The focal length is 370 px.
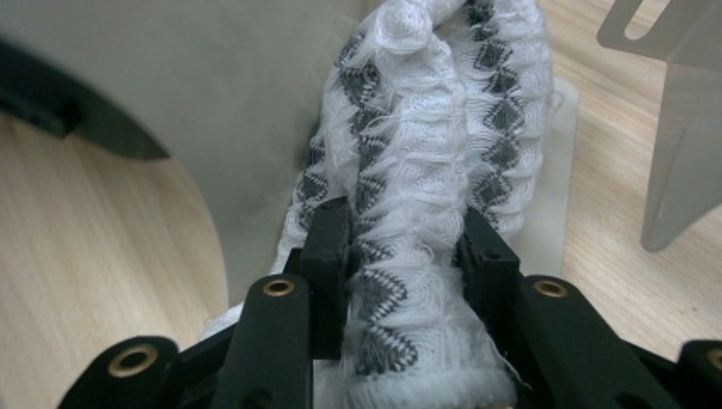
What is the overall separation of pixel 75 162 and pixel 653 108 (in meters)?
0.22

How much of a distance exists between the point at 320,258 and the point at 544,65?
7.7 centimetres

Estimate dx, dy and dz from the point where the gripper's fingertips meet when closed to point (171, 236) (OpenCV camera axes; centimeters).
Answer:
(-7.3, 0.4, 1.3)

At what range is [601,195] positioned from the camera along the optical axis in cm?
12.2

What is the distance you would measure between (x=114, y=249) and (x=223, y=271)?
0.04m

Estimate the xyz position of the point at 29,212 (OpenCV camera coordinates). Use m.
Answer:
(-0.121, 0.003, 0.134)

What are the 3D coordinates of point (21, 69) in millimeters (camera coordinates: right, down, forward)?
(-53, -21, 57)

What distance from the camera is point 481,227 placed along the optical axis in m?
0.08

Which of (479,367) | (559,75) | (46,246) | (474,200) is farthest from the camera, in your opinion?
(559,75)

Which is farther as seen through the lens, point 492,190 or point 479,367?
point 492,190

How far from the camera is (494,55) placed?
0.310 ft

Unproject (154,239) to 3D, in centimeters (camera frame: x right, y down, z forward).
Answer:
(-7.0, 1.2, 12.6)

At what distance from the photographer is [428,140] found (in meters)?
0.08

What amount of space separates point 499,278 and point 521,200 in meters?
0.03

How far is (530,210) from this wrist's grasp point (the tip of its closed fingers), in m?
0.05

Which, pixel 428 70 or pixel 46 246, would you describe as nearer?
pixel 428 70

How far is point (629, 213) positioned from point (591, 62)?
7.0 cm

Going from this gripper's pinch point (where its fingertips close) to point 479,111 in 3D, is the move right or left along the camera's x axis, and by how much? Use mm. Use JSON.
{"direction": "right", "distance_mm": 22}

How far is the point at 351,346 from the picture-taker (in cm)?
7.1

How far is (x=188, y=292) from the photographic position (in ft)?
0.38

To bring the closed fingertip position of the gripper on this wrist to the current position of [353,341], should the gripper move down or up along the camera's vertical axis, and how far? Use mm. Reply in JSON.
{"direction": "down", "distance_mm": 20}

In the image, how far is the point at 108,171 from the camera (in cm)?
14.1

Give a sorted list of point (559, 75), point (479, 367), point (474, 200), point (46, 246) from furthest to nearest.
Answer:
point (559, 75) → point (46, 246) → point (474, 200) → point (479, 367)

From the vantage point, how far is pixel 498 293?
71 millimetres

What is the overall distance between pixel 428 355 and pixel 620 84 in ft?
0.47

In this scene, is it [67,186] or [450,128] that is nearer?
[450,128]

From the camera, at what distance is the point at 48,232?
130 millimetres
